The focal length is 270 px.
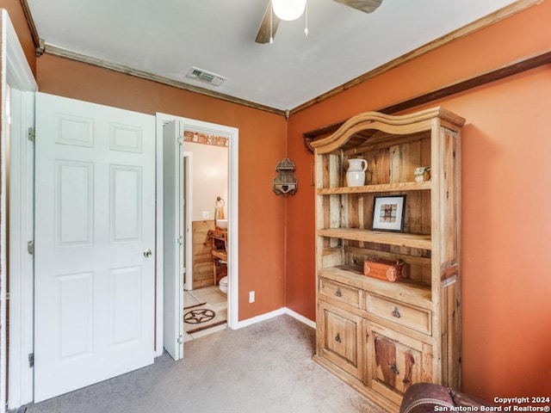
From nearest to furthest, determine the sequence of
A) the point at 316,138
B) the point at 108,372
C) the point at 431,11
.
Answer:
the point at 431,11 < the point at 108,372 < the point at 316,138

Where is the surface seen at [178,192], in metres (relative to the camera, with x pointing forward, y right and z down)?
(2.30, -0.83, -0.12)

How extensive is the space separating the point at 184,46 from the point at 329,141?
4.31 ft

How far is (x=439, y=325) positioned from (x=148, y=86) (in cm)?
285

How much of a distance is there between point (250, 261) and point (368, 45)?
2.31 m

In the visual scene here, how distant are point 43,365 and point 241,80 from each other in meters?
2.69

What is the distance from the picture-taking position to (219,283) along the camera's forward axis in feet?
14.6

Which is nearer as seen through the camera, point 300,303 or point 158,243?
point 158,243

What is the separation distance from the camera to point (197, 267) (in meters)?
4.36

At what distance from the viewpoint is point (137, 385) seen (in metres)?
2.01

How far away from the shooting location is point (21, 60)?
1480 millimetres

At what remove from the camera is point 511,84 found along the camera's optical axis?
5.22ft

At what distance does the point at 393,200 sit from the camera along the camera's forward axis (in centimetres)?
213

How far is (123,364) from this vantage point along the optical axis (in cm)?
213

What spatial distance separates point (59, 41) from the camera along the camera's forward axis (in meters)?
1.91

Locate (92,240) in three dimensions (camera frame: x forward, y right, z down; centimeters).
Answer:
(202, -138, 26)

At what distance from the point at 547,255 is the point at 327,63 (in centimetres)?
194

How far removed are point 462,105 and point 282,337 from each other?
2.52 metres

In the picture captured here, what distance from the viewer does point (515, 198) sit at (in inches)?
62.4

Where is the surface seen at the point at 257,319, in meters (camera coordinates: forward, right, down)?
(3.10, -0.20, 1.31)

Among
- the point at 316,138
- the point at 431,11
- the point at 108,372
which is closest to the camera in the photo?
the point at 431,11

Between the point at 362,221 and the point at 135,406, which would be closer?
the point at 135,406
